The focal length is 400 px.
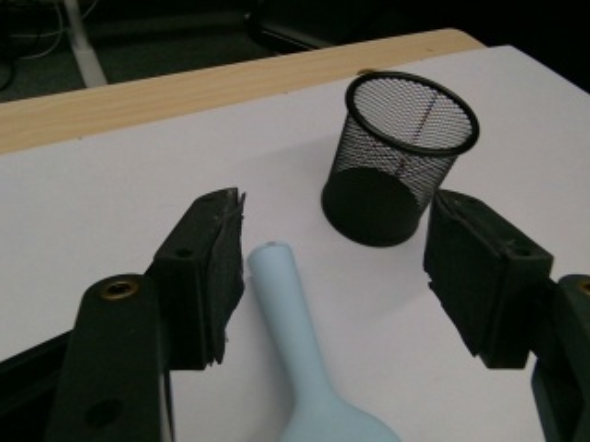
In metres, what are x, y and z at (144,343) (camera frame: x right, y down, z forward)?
(-0.023, 0.019, 0.062)

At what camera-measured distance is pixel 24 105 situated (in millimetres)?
383

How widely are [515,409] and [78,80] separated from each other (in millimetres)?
1595

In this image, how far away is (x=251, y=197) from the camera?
32.1 cm

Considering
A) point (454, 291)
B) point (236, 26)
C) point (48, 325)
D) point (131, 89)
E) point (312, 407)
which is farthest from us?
point (236, 26)

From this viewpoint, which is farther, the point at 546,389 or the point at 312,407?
the point at 312,407

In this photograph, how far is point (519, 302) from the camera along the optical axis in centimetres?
7.6

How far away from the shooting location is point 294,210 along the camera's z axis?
12.53 inches

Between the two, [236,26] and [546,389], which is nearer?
[546,389]

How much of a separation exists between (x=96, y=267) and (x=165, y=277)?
213 millimetres

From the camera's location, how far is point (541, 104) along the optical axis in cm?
48.6

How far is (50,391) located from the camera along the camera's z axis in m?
0.07

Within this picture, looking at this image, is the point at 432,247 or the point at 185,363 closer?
the point at 185,363

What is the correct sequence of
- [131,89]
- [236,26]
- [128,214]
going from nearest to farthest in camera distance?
[128,214] < [131,89] < [236,26]

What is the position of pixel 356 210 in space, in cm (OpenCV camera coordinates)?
(4.5, -0.7, 28.9)

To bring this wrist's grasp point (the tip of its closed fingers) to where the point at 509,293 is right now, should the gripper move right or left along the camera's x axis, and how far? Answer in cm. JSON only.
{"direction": "right", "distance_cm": 2.7}

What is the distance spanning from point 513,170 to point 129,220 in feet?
1.17

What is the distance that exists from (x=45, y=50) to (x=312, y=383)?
1.74m

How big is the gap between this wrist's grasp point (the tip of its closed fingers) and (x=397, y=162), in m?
0.15

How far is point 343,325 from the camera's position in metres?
0.26

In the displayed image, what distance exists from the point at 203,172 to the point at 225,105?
0.12m

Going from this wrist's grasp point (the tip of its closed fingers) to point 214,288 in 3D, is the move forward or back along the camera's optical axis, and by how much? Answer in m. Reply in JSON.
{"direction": "back", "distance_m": 0.029}

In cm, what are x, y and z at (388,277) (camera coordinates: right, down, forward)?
(6.8, 4.1, 29.0)

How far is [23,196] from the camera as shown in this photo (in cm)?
29.1

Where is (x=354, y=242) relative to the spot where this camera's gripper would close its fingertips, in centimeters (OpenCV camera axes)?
(3.2, 1.0, 19.5)

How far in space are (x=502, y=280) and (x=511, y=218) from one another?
31.3 cm

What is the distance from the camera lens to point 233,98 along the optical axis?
0.43 m
